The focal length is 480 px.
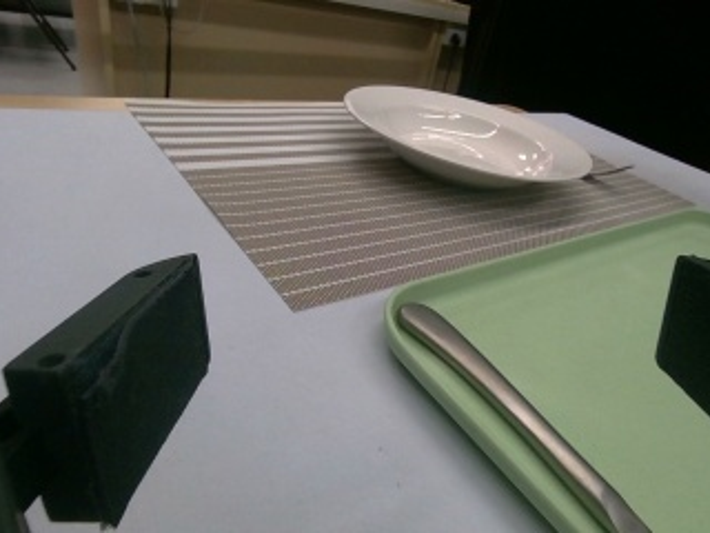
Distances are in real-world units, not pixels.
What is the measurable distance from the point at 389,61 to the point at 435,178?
5.550 ft

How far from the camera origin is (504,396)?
18.0cm

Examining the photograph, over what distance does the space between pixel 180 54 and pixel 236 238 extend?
142.0 centimetres

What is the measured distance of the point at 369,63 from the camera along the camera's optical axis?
1.854m

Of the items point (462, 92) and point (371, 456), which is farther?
point (462, 92)

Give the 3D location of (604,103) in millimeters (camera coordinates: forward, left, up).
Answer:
(1248, -669, 437)

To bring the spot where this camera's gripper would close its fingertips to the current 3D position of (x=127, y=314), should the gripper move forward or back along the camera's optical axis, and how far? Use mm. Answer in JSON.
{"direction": "back", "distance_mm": 41}

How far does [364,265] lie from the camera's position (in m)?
0.259

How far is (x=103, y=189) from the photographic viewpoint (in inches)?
10.88

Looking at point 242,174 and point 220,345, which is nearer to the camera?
point 220,345

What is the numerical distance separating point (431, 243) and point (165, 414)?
232mm

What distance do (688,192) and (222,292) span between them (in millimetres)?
509

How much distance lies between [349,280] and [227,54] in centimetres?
151.2

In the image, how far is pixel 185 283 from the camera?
0.085 meters

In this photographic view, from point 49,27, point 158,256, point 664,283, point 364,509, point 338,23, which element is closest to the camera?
point 364,509

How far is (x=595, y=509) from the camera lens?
0.483ft

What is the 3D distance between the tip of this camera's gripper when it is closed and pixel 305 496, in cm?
8.2

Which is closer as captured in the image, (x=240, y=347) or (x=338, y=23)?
(x=240, y=347)

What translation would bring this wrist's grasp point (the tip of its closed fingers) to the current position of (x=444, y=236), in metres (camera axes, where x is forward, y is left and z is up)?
(0.192, -0.041, 0.021)

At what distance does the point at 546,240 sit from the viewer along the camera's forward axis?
0.327 meters

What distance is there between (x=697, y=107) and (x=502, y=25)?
0.751m

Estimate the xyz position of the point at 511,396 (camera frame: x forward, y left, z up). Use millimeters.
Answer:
(180, -60, -50)

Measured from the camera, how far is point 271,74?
65.11 inches

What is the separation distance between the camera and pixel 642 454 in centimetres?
17.7

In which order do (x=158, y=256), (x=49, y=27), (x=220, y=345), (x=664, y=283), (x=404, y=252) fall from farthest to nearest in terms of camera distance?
(x=49, y=27), (x=664, y=283), (x=404, y=252), (x=158, y=256), (x=220, y=345)

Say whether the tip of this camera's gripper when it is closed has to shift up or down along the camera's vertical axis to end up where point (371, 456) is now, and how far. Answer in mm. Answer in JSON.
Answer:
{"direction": "down", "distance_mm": 62}

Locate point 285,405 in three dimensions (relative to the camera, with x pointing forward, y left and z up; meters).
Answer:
(0.174, 0.025, -0.050)
